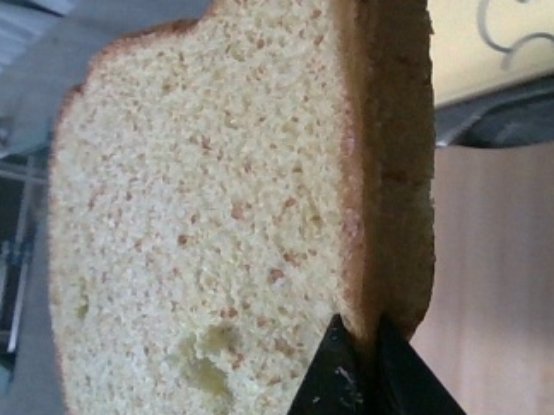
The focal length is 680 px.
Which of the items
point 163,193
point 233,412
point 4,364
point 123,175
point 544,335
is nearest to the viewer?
point 233,412

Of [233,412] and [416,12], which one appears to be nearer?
[416,12]

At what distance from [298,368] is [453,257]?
0.181m

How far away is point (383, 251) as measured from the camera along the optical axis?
0.311 ft

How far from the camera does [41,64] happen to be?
1.037 m

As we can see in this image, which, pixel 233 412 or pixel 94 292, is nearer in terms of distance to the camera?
pixel 233 412

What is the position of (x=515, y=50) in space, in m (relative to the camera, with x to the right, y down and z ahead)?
(0.099, -0.065, 0.278)

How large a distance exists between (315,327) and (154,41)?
0.293 feet

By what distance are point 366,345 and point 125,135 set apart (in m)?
0.105

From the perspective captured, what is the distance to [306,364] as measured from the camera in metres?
0.106

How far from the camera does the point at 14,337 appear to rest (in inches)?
35.96

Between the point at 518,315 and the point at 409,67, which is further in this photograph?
the point at 518,315

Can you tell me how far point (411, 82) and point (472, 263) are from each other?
184mm

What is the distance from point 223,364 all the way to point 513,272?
0.157 metres

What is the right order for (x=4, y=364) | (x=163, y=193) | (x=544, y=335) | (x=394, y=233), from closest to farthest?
1. (x=394, y=233)
2. (x=163, y=193)
3. (x=544, y=335)
4. (x=4, y=364)

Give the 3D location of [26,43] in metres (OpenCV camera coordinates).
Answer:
(-0.422, -0.277, 1.142)

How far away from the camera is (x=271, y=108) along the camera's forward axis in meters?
0.116

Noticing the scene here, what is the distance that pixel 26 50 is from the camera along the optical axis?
1166 mm

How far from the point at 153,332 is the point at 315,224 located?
6.6 centimetres

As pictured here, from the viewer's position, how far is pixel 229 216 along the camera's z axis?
128 mm

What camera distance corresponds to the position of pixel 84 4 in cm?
87.1

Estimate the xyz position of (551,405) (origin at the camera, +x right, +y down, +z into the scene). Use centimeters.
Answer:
(9.3, 6.7, 23.1)

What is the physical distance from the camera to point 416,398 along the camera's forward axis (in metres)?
0.080
